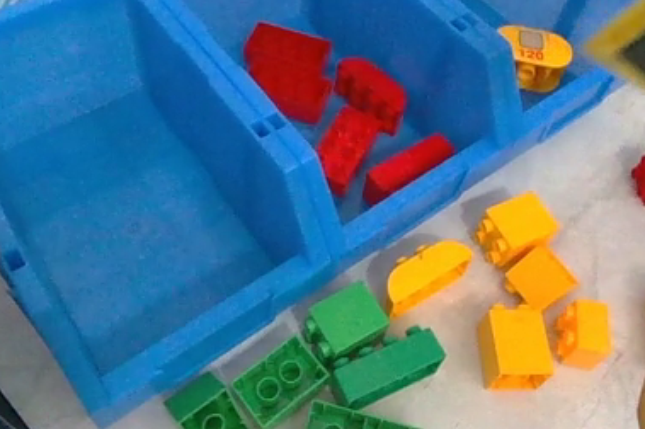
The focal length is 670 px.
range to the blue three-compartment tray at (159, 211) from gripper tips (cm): 38.3
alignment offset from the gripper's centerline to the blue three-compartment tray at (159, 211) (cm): left: 9.6, then down: 17.7
